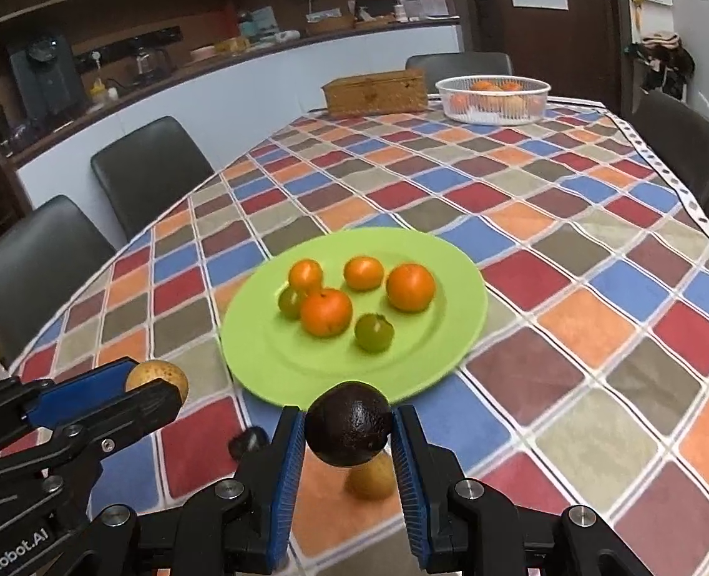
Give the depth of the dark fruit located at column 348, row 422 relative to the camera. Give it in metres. Approximately 0.110 m.
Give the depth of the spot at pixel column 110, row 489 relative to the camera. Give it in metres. Approximately 0.218 m.
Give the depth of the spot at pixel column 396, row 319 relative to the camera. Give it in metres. Approximately 0.305 m.
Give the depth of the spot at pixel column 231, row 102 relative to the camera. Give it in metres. Approximately 1.436 m.
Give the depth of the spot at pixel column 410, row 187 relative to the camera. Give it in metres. Approximately 0.508 m.
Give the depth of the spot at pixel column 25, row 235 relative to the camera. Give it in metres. Approximately 0.659 m.
